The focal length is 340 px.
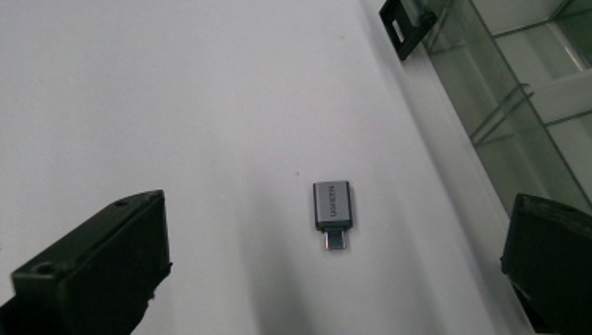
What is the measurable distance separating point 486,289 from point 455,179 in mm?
44

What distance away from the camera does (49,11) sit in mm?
188

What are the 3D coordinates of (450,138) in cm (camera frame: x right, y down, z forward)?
(6.6, -1.3, 14.7)

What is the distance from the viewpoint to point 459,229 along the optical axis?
0.134 metres

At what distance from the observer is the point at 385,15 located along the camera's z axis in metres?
0.159

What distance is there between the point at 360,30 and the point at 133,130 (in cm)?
11.8

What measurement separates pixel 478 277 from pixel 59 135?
0.192m

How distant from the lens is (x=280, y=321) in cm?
12.7

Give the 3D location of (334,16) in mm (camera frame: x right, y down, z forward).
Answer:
(19, -76, 173)

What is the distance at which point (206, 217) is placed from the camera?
0.143 meters

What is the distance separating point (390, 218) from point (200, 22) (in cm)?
13.5

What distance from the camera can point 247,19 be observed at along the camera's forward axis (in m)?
0.176

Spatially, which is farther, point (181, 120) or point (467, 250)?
point (181, 120)

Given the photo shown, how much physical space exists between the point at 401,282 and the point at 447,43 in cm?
9.5

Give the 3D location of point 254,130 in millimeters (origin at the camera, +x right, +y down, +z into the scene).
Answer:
(-19, -17, 155)

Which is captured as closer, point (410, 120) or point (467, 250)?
point (467, 250)

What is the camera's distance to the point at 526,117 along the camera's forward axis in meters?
0.106

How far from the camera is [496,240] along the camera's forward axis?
0.131m

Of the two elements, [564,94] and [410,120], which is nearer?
[564,94]

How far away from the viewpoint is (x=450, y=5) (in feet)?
0.418

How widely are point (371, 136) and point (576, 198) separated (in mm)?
75
